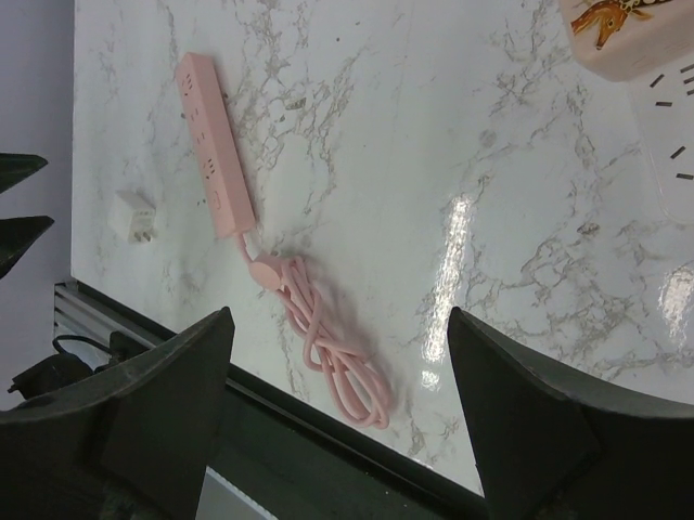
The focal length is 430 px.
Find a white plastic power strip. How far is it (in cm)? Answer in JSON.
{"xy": [662, 94], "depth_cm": 23.1}
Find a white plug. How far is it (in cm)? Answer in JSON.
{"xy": [131, 217], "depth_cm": 54.4}
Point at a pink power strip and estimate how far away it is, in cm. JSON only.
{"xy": [196, 76], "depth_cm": 44.6}
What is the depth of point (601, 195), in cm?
27.9
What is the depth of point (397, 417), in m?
0.38
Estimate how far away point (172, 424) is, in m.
0.10
